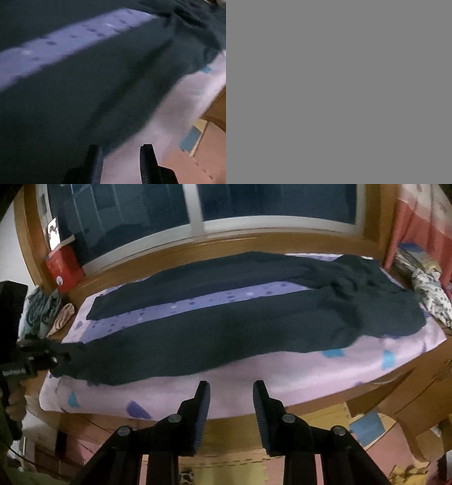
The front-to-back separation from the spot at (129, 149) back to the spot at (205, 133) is 109.4 cm.
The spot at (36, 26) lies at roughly 29.5 cm from the camera.
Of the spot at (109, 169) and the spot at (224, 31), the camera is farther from the spot at (224, 31).
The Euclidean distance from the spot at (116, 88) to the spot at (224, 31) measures 38.4 cm.
